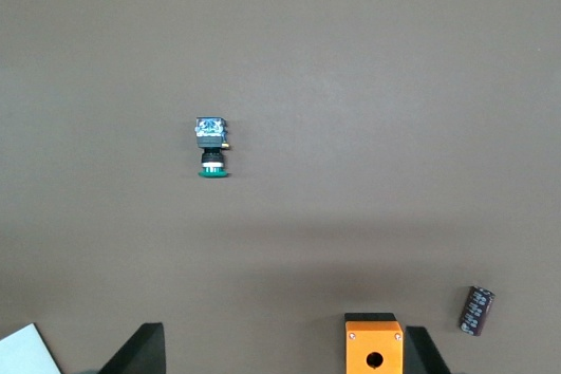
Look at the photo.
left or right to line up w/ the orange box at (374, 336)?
Right
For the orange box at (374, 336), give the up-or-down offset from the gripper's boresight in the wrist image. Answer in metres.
Down by 0.176 m
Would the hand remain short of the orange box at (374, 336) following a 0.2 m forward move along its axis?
Yes
